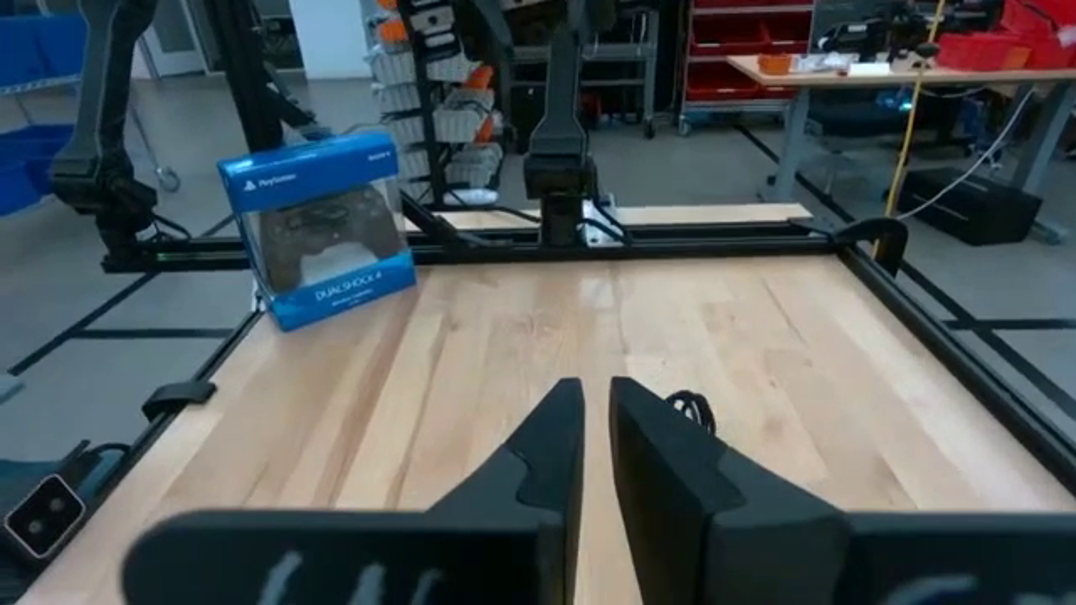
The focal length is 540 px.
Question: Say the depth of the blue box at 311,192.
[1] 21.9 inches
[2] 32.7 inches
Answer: 1

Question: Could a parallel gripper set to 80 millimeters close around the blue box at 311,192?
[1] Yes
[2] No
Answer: 2

